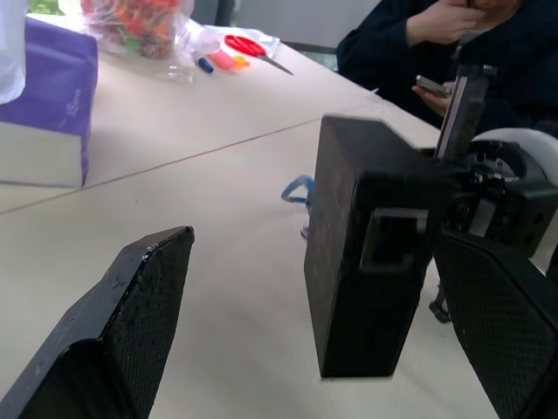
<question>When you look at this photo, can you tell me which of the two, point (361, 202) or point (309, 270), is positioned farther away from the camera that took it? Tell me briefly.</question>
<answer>Point (309, 270), I'd say.</answer>
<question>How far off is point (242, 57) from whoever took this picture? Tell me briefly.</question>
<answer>Looks like 0.591 m.</answer>
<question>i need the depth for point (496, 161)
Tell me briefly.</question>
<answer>It's 0.145 m away.</answer>
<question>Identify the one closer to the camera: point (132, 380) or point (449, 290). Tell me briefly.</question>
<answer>Should be point (132, 380).</answer>
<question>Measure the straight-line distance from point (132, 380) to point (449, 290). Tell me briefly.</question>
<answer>Roughly 0.077 m in a straight line.</answer>
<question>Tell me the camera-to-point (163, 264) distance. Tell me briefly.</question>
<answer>The depth is 0.078 m.</answer>
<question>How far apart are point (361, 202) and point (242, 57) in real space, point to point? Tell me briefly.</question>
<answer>Straight line: 0.570 m.</answer>
